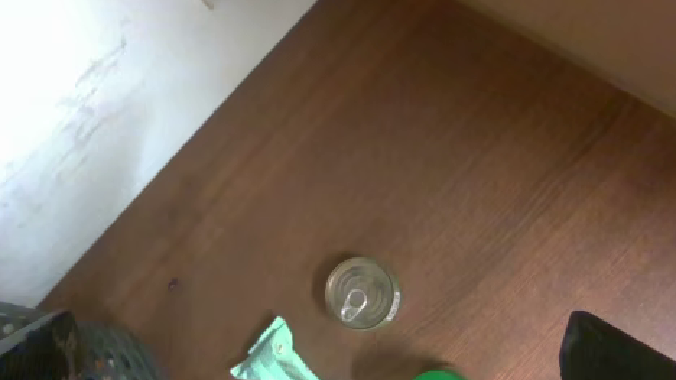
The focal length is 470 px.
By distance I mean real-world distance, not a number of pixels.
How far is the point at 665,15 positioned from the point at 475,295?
1.008 feet

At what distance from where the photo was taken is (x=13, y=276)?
61.1cm

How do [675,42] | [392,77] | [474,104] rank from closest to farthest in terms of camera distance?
[675,42] < [474,104] < [392,77]

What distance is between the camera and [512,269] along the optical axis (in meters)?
0.493

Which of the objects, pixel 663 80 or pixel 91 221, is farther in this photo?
pixel 91 221

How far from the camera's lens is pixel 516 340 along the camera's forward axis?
0.474m

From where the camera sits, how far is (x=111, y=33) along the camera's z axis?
49.0 centimetres

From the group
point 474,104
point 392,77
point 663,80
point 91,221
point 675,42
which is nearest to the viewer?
point 675,42

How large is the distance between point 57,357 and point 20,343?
11 millimetres

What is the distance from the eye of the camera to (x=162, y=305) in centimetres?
60.7

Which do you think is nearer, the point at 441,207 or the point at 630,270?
the point at 630,270

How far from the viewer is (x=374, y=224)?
55.1cm

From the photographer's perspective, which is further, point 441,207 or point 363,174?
point 363,174

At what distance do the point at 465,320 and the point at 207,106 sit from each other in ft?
1.434

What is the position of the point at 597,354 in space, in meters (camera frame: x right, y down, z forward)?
(0.046, 0.029, 0.086)

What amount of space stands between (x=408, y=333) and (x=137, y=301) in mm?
357

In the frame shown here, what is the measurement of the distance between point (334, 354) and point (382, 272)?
0.109 m

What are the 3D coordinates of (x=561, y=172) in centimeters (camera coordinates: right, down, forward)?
(23.8, -1.9, 50.4)

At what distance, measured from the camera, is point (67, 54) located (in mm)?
471

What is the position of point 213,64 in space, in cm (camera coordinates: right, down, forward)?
(-16.8, -16.9, 61.6)

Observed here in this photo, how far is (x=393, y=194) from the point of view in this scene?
55.5 cm

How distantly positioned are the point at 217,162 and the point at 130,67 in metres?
0.172

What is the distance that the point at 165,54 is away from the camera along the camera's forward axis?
1.817 ft
